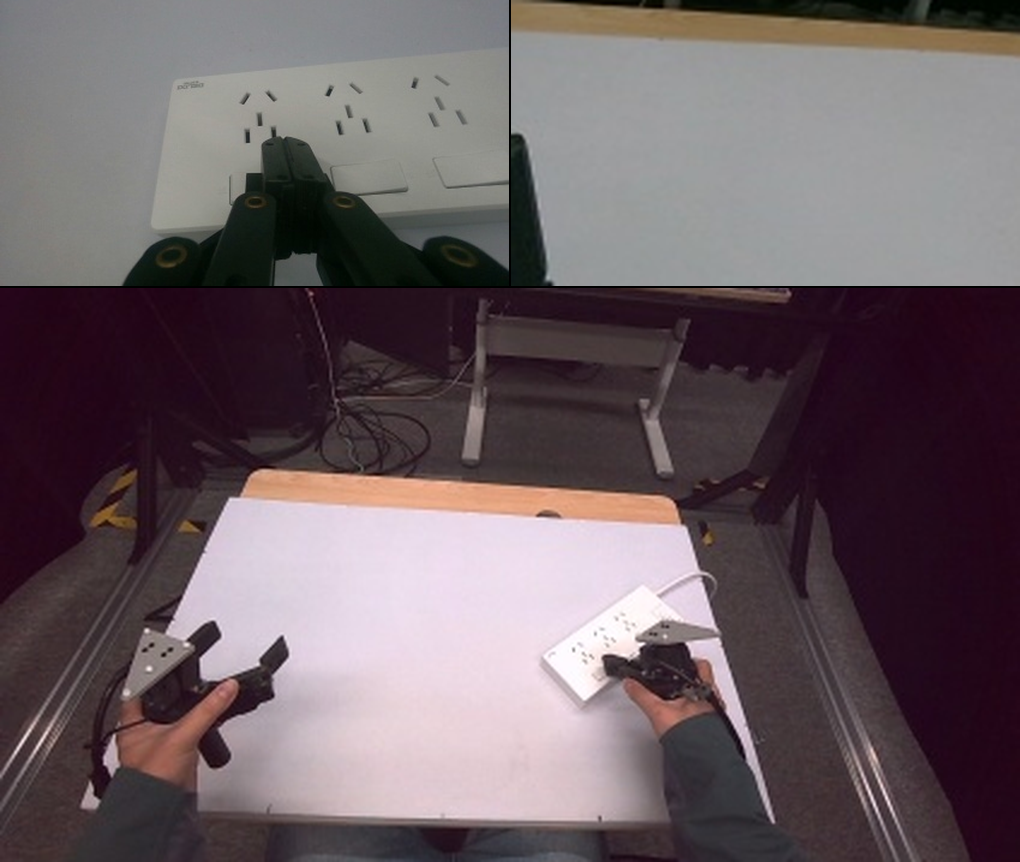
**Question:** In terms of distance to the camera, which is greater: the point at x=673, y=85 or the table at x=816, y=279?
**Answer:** the point at x=673, y=85

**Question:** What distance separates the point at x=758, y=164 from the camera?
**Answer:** 35.3 cm

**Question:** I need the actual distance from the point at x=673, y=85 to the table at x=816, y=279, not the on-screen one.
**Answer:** 18.6 cm

